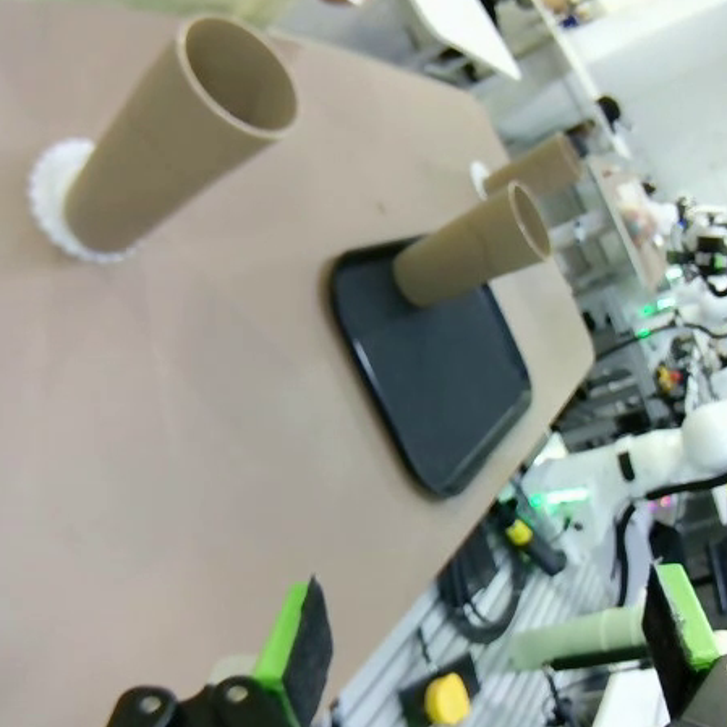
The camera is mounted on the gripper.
> The black tray at (442, 369) remains still. In the picture, must the cup travel down or up to get to it?
1: up
2: down
2
> I'm curious, is the cup narrower than 15 centimeters?
1: Yes
2: No
1
